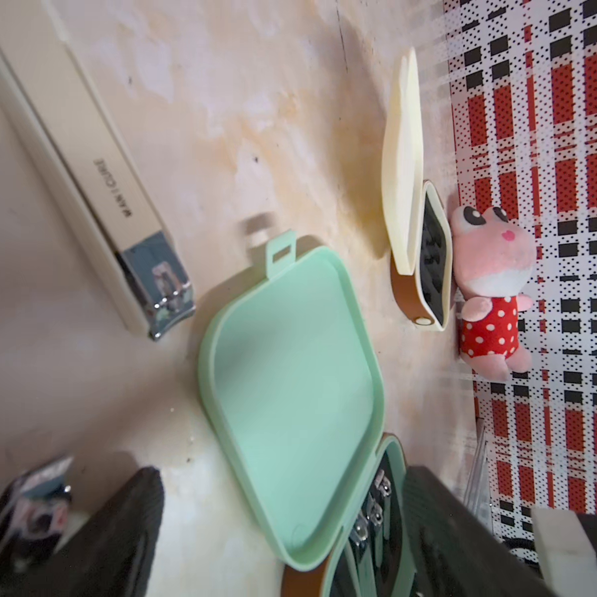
The arm brings its fingertips to the lid at (x=403, y=152) by translating the gripper 7cm right, 7cm up and 13cm forward.
The pink frog toy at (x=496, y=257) lies roughly 40cm from the fingertips.
